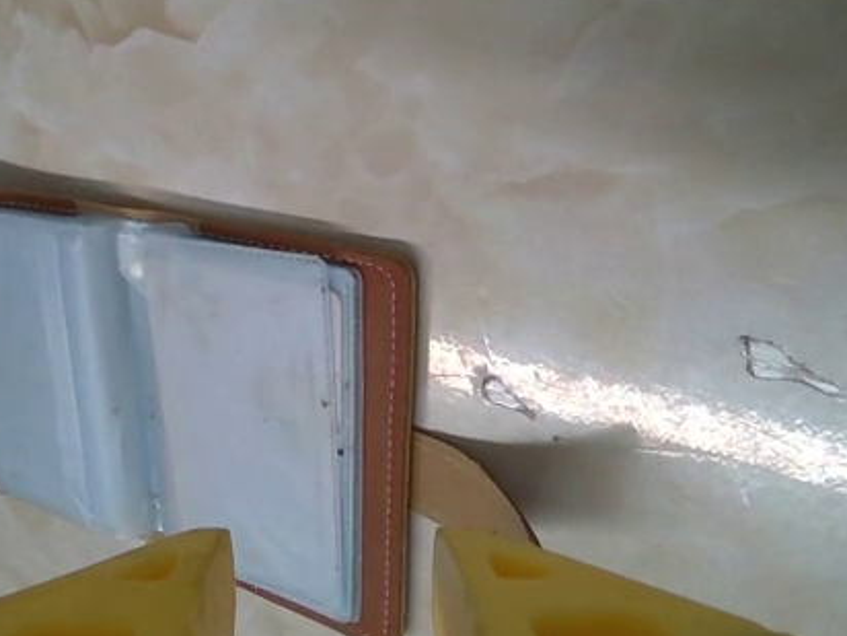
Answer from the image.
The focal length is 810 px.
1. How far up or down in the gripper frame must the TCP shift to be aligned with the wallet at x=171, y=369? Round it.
down by 4 centimetres
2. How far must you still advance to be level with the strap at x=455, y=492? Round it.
approx. 7 centimetres
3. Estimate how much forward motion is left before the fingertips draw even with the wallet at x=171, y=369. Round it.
approx. 11 centimetres
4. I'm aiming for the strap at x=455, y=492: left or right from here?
right
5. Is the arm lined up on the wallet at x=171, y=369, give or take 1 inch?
no
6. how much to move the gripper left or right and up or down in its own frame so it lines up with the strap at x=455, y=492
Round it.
right by 3 centimetres / down by 5 centimetres
